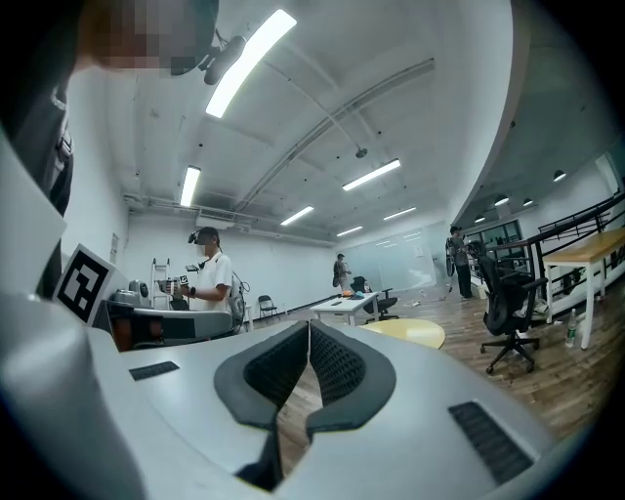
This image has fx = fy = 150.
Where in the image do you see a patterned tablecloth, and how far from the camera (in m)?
I'd need a view that shows the patterned tablecloth, and this one doesn't.

